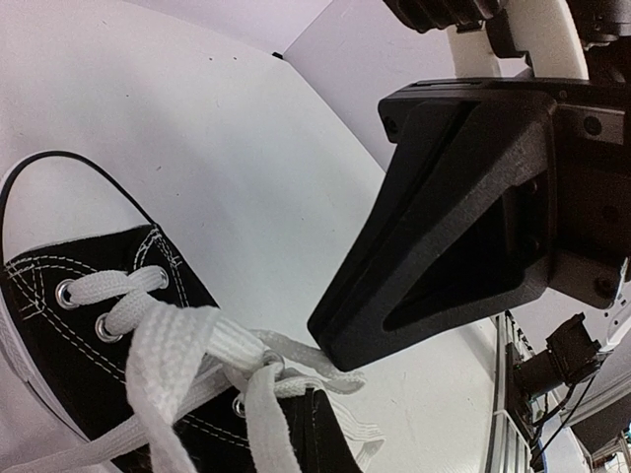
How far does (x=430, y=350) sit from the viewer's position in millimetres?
314

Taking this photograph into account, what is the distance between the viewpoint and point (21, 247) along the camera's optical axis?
0.083 meters

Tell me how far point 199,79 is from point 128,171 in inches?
7.83

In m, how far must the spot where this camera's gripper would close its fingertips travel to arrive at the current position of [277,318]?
0.110

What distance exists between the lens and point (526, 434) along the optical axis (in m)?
0.317

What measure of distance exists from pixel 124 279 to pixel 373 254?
78mm

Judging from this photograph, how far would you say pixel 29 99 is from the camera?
0.508ft

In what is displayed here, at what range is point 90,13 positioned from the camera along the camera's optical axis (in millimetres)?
264

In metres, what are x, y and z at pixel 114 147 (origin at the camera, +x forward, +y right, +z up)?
(0.191, -0.126, 0.054)

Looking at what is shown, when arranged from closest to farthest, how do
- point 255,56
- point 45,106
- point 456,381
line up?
point 45,106 < point 456,381 < point 255,56

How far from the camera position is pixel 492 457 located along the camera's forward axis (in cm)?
25.6

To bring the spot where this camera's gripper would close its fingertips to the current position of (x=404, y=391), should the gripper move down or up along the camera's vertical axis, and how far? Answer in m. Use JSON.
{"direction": "down", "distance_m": 0.078}

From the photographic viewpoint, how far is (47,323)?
0.264 feet

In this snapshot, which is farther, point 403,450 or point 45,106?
point 403,450

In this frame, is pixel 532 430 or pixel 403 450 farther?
pixel 532 430

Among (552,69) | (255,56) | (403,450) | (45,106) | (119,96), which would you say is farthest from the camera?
(255,56)

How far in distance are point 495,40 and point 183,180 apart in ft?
0.662

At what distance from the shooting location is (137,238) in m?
0.121

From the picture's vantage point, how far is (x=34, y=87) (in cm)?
16.2

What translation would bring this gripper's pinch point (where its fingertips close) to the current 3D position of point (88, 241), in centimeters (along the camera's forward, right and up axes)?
(0.8, -7.8, 4.8)

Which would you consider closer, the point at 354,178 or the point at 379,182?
the point at 354,178

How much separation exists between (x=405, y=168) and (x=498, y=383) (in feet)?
1.487

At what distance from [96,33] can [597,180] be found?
1.279 feet

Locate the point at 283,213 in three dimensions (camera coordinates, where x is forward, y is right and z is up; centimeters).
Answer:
(28.3, -2.0, 1.4)

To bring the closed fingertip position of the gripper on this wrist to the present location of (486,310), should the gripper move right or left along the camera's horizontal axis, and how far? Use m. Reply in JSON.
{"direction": "right", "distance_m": 0.054}

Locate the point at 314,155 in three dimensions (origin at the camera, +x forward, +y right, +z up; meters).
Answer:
(0.418, 0.009, 0.095)

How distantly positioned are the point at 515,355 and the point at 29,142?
25.33 inches
